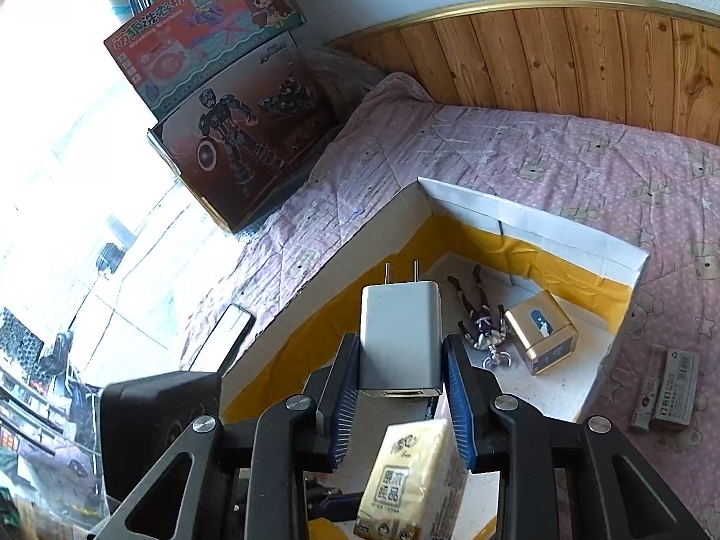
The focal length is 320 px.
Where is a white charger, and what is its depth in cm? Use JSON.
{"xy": [399, 363], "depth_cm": 10.8}
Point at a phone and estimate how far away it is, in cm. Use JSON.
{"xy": [219, 352], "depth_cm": 43.5}
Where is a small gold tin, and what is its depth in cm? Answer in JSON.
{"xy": [545, 335], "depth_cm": 23.1}
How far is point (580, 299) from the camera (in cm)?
25.1
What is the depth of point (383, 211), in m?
0.291
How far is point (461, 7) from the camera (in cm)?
44.2
